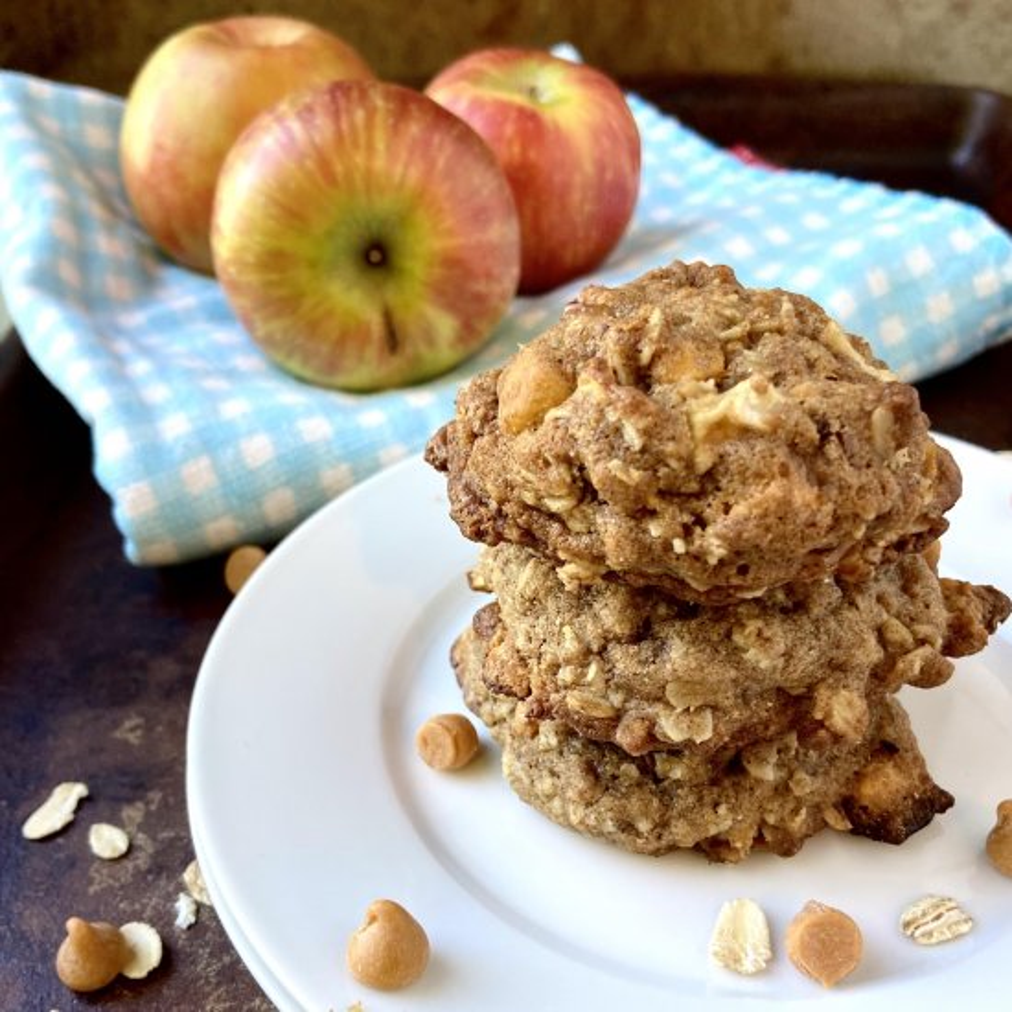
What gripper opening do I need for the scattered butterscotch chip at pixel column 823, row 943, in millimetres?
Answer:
10 mm
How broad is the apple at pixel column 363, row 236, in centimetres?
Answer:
6.7 cm
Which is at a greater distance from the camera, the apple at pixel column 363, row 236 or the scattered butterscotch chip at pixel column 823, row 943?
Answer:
The apple
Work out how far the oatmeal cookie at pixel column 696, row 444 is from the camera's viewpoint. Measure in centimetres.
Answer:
23.4 cm
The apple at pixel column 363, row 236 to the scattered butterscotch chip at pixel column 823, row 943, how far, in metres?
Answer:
0.199 m
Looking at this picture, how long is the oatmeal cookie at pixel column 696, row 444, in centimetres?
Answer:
6.7 cm
